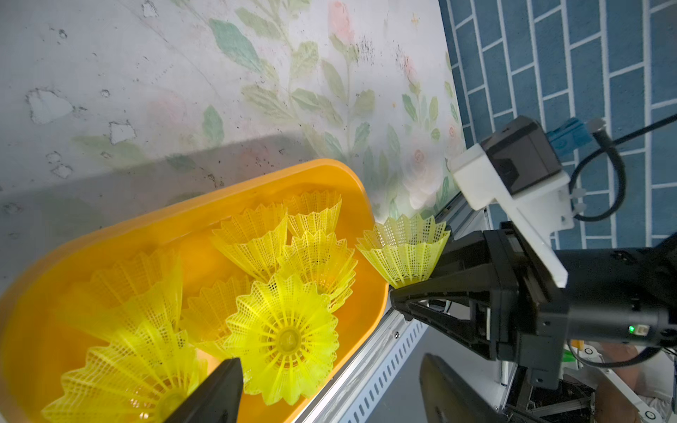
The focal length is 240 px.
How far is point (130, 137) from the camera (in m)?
0.174
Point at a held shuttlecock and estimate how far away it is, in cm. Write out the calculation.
Position in the image: (403, 249)
Edge pixels: (387, 219), (432, 270)
Size in the image = √((432 - 387)² + (270 - 219)²) = 68 px
True size ≈ 5.4 cm
Depth = focal length · true size / size in the image = 240 · 5.4 / 68 = 19.1 cm
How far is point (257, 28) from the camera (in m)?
0.236
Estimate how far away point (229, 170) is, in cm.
21.8
